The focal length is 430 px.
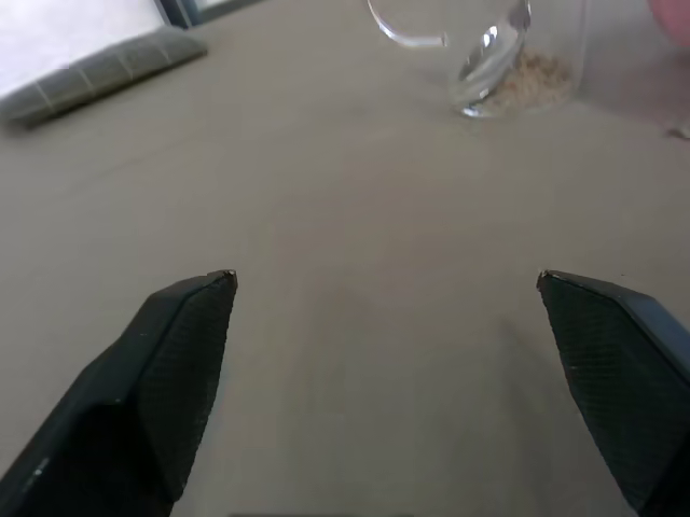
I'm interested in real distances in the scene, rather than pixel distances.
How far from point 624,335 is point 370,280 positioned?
2.97 inches

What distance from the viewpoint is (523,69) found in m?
0.210

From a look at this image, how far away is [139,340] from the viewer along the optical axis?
65 millimetres

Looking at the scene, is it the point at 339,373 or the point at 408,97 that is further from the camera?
the point at 408,97

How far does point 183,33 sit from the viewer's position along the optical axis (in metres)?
0.429

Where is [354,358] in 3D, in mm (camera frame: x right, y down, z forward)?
(2, 27, 115)

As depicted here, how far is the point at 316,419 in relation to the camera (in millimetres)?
104

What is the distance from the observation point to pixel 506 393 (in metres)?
0.095

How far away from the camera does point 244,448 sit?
10.0 cm

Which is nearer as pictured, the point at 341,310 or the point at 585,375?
the point at 585,375

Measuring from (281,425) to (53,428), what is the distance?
0.187 ft

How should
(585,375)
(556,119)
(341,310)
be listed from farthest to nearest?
1. (556,119)
2. (341,310)
3. (585,375)

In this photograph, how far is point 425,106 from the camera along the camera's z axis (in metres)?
0.209

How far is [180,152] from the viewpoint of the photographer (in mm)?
240

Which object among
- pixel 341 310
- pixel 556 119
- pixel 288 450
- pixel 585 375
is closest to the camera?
pixel 585 375

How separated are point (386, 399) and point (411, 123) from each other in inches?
5.50

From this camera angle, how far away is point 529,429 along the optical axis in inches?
3.43

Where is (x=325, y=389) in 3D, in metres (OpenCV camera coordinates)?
(-0.005, 0.034, 0.110)

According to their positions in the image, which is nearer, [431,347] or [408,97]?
[431,347]

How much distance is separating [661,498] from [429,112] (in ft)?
0.579

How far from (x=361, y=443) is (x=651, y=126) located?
0.155 m

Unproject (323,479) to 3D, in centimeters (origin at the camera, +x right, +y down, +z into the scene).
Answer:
(-0.5, 4.9, 9.3)
